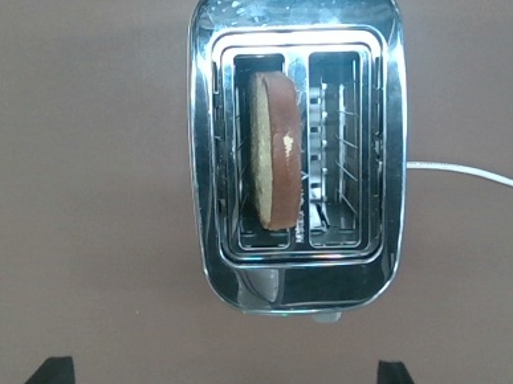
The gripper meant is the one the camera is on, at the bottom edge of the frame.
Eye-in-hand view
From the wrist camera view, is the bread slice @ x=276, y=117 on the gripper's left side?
No

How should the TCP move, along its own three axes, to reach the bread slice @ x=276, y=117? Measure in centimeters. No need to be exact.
Go 2 cm right, 8 cm up and 16 cm forward.

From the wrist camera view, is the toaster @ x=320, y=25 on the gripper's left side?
No

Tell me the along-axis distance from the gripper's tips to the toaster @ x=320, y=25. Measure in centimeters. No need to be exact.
Looks like 21 cm.

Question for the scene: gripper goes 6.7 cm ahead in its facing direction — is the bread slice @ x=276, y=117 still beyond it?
Yes

